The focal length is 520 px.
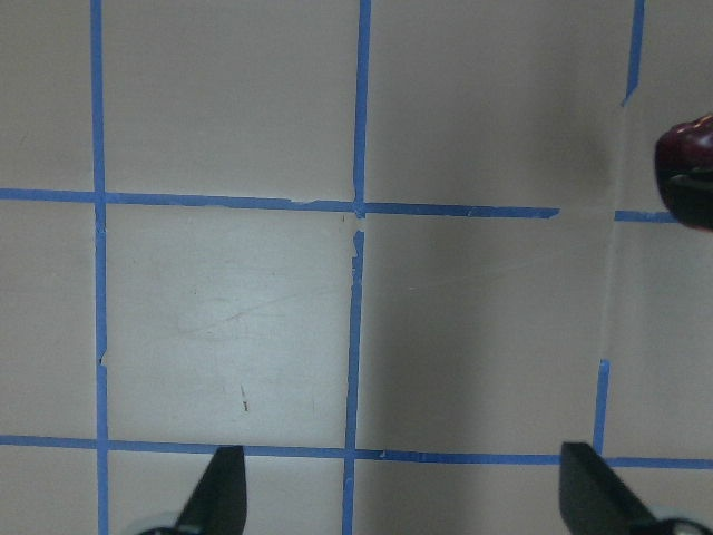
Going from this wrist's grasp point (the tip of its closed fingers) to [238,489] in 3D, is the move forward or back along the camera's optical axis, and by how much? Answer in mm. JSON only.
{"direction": "back", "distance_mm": 21}

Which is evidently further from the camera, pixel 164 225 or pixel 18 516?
pixel 18 516

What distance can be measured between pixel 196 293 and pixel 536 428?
0.349m

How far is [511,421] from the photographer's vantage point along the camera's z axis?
49.9 cm

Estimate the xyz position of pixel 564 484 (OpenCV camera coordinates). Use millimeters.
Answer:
(57, 59, 143)

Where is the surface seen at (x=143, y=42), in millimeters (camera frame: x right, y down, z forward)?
(-192, -202, 459)

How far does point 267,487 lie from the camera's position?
1.660ft

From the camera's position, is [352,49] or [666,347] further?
[666,347]

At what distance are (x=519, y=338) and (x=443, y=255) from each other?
107 millimetres

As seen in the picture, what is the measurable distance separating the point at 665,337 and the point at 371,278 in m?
0.285

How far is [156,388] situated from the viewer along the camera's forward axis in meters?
0.495

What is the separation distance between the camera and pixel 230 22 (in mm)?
457

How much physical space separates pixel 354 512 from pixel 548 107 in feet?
1.395

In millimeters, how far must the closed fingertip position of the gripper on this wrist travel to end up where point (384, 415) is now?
348

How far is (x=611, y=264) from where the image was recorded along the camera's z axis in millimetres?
482

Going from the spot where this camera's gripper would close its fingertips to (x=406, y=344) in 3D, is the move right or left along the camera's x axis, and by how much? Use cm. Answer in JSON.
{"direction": "right", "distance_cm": 3.2}

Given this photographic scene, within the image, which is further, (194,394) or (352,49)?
(194,394)

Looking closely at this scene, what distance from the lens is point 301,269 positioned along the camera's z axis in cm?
48.2

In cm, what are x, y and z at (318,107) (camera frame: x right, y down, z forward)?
(-3.7, -14.6, 46.5)

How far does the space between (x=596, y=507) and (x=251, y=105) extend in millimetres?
428

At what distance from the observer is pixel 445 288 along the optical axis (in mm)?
484

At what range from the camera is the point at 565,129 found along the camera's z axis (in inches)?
18.41

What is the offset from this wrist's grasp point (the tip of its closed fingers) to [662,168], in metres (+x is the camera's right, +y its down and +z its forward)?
(0.199, -0.128, 0.200)

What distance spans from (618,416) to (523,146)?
27.4 cm

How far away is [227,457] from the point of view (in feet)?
0.450
